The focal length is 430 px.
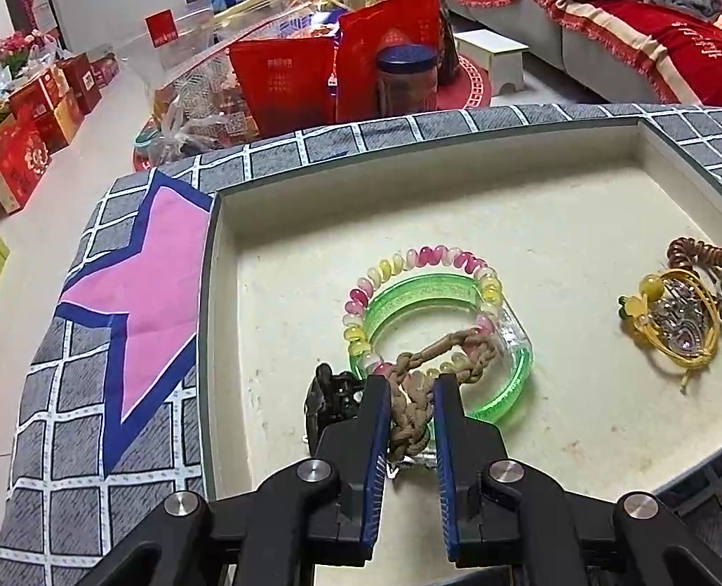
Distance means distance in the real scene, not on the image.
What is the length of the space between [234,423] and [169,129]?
1.872ft

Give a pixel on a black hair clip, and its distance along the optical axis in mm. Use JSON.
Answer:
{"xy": [329, 393], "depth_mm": 154}

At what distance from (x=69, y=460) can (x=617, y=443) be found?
25.4 centimetres

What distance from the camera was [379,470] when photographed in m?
0.09

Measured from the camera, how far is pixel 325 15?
2.326 feet

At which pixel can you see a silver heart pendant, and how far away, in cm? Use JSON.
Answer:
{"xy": [683, 330], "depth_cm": 16.2}

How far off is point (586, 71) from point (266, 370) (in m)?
1.46

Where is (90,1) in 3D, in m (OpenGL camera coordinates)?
(-2.756, 2.740, -2.886)

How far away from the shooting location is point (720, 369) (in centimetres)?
15.2

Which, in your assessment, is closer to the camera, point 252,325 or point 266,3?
point 252,325

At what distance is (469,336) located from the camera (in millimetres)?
164

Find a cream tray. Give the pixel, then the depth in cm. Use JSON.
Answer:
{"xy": [283, 302], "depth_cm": 22.0}

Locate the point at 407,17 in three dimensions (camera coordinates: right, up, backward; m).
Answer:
(0.063, 0.443, -0.593)

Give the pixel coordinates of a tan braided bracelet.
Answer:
(445, 357)

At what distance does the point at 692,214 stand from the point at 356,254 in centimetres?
21.9

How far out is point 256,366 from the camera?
0.20m

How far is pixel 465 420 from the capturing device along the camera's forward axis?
3.85 inches

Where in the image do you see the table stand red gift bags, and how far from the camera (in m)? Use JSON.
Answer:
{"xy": [344, 70], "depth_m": 0.545}

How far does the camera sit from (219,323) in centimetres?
19.5

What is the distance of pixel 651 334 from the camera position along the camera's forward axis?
0.16 m

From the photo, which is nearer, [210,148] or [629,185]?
[629,185]

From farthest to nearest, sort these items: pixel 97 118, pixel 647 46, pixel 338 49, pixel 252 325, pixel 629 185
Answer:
pixel 97 118
pixel 647 46
pixel 338 49
pixel 629 185
pixel 252 325

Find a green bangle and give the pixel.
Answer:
(450, 287)
